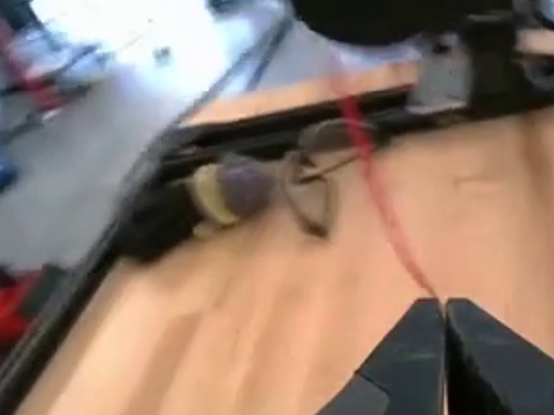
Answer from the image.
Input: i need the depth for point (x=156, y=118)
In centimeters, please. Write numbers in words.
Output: three hundred sixty-nine centimetres
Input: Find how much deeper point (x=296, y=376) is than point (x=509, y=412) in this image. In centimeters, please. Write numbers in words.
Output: thirty-four centimetres
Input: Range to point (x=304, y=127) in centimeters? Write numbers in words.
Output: sixty-eight centimetres
